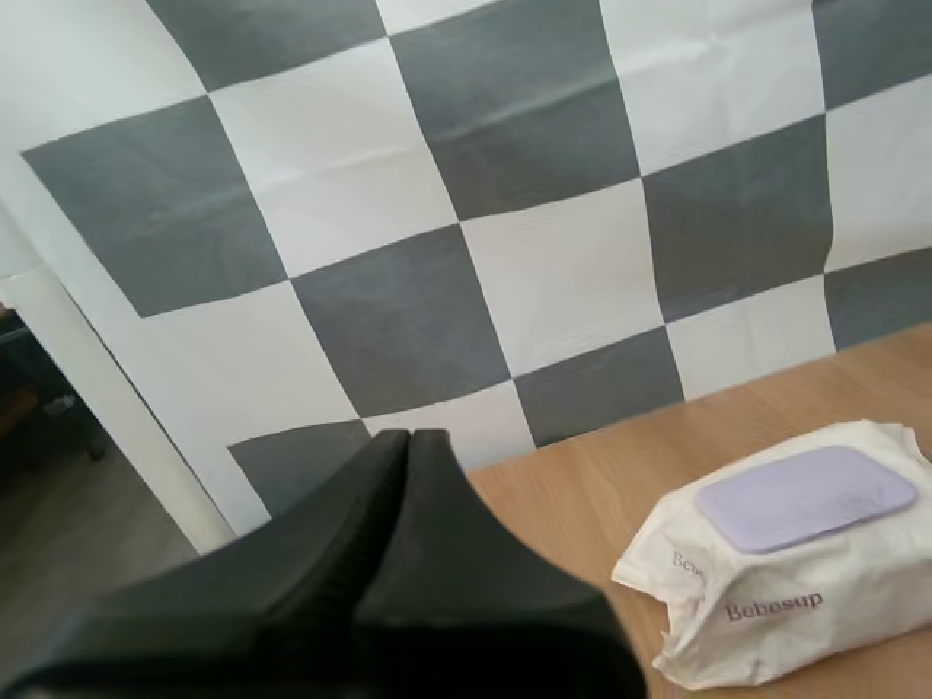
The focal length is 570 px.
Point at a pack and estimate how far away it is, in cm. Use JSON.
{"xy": [779, 559], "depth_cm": 30.3}
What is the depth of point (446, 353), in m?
0.53
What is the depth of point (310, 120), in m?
0.43
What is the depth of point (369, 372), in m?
0.53
